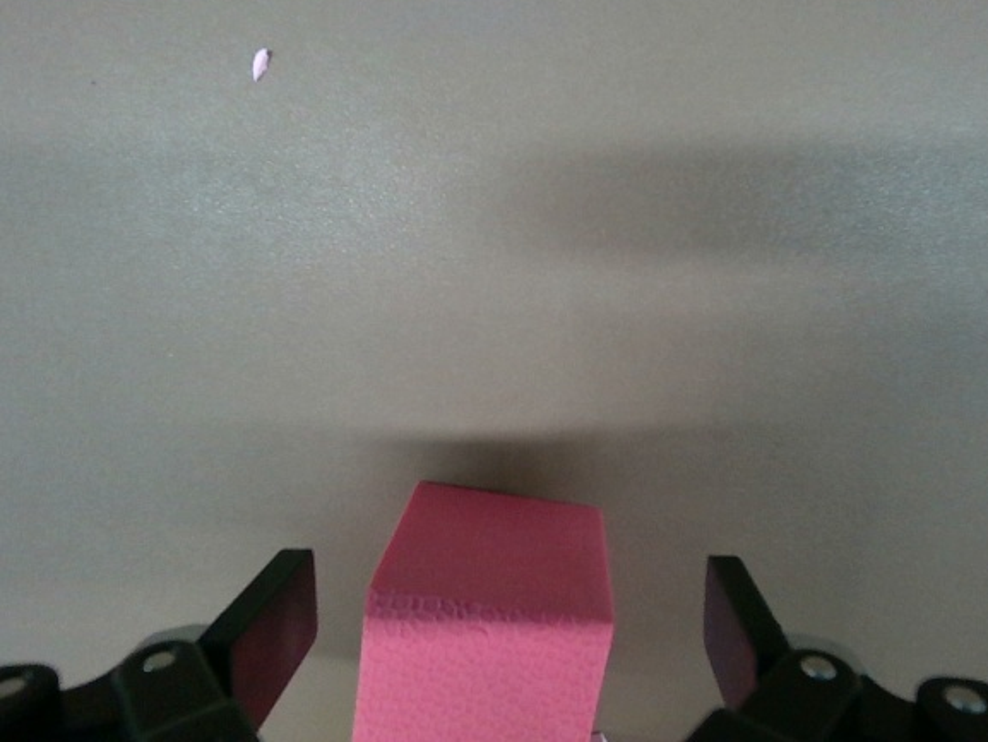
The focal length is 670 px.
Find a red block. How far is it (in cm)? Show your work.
Pixel: (488, 604)
Opposite edges: (365, 609), (611, 632)
Size in the image = sqrt((611 - 365)^2 + (632 - 609)^2) = 247 px
Physical size: about 5.9 cm
Distance = focal length * physical size / size in the image = 670 * 5.9 / 247 = 16.0 cm
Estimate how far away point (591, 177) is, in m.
0.195
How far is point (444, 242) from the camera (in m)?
0.199
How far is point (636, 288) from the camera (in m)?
0.201
